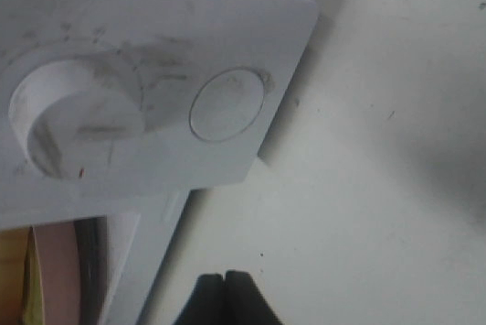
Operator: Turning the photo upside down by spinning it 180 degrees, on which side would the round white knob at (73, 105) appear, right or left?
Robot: Right.
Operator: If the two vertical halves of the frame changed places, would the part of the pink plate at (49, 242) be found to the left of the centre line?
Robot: No.
